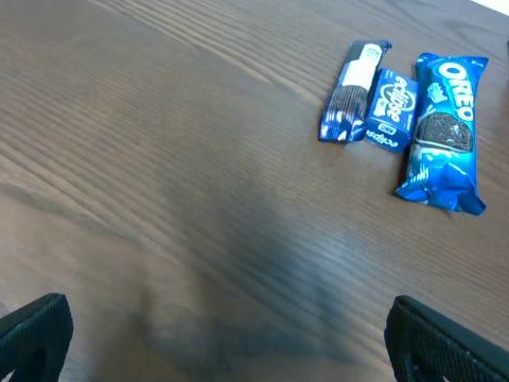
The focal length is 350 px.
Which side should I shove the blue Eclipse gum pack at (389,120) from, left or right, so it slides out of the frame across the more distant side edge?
right
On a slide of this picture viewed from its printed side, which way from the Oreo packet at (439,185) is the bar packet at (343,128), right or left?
left
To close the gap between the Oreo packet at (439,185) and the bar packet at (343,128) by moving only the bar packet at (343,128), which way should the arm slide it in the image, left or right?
right
